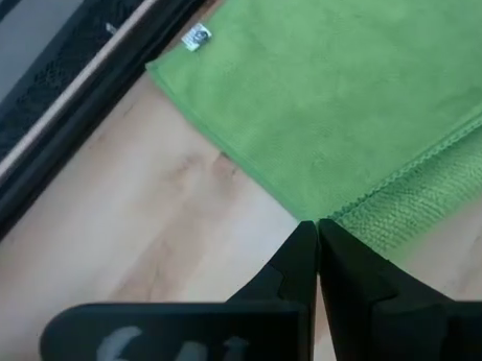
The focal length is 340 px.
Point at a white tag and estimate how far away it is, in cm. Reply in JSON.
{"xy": [198, 35], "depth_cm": 26.5}
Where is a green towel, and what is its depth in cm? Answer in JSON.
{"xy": [379, 94], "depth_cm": 24.2}
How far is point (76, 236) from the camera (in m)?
0.244
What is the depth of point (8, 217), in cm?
24.6
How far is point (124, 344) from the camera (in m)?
0.036
